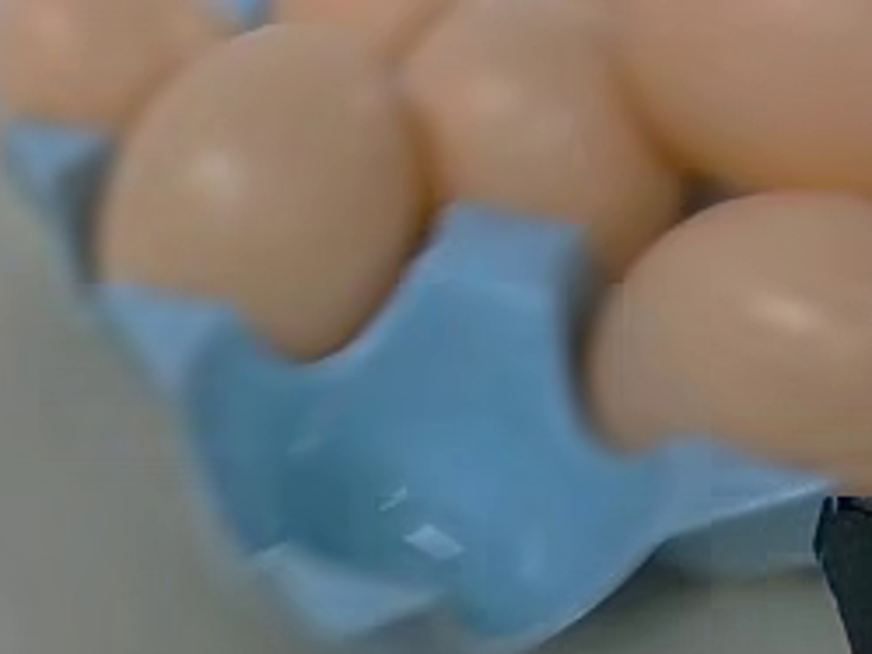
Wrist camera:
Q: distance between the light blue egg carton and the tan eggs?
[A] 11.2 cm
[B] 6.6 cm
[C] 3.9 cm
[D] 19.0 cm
[C] 3.9 cm
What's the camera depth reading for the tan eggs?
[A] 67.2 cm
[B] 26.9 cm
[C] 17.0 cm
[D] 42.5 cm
[C] 17.0 cm
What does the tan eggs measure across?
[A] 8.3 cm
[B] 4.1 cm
[B] 4.1 cm
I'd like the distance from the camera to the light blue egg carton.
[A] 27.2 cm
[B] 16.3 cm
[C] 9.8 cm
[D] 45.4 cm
[B] 16.3 cm
